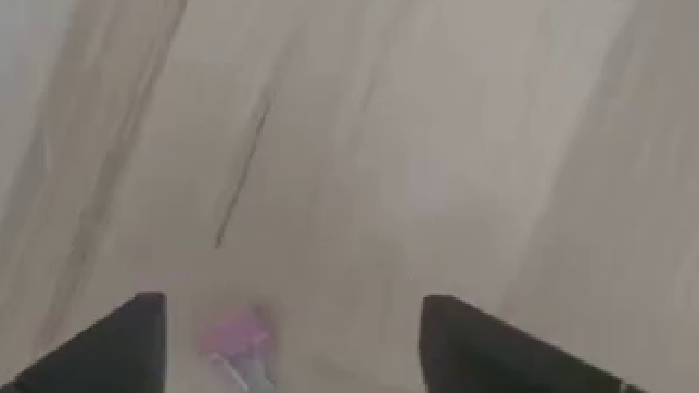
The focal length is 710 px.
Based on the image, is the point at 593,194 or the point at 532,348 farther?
the point at 593,194

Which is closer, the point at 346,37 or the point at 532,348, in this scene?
the point at 532,348

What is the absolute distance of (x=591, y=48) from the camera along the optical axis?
0.525 ft

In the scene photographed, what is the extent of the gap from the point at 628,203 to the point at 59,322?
0.412 ft

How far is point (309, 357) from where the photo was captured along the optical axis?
154 millimetres

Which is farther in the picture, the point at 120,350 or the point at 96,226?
the point at 96,226

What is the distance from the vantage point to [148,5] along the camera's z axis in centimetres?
15.1

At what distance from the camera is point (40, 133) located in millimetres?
147

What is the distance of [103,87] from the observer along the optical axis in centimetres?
15.0

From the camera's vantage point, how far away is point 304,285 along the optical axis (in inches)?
6.06

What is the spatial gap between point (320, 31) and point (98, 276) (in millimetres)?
72

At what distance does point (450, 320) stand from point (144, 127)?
0.084 m

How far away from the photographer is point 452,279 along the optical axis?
6.20 inches

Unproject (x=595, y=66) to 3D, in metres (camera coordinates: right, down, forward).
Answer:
(0.051, -0.027, 0.160)

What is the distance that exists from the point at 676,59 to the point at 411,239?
6.7 cm

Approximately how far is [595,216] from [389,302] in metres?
0.048

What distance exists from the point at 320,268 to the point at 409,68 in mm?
47

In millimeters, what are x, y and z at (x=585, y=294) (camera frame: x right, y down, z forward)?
(50, 21, 161)

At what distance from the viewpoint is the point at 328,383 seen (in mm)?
154

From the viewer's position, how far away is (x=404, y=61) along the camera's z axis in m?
0.156

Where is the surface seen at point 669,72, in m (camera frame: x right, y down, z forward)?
(0.067, -0.026, 0.162)
